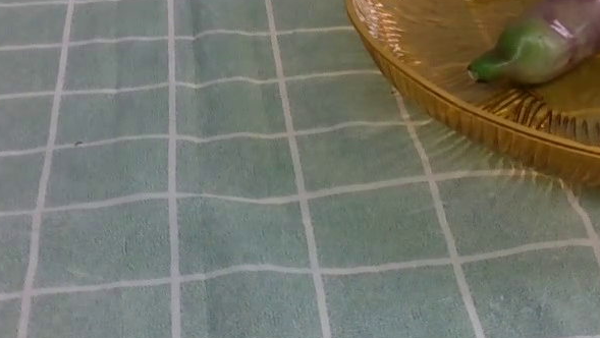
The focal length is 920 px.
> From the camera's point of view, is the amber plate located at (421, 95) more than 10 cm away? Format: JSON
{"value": true}
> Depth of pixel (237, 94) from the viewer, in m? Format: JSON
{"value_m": 0.387}
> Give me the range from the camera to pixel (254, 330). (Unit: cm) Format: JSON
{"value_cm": 28.4}
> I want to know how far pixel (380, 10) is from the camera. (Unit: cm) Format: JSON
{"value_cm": 40.5}
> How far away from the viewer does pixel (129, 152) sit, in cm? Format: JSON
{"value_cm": 35.6}
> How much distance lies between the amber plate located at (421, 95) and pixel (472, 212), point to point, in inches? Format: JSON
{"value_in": 1.9}
